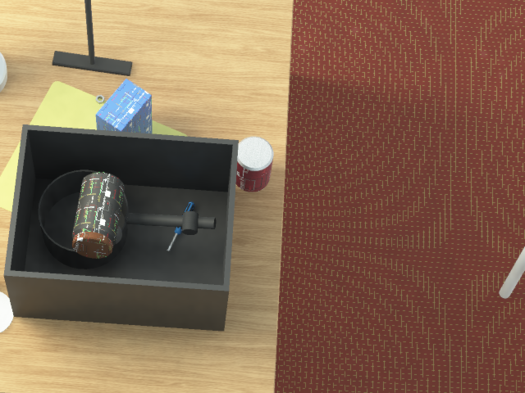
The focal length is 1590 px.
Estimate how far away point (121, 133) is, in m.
2.94
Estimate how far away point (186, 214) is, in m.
2.98
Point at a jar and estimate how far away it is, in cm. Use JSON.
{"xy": [98, 215], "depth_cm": 287.1}
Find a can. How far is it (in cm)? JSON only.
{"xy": [253, 164], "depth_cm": 305.1}
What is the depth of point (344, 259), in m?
3.98
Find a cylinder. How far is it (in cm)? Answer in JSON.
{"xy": [189, 223], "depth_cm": 296.7}
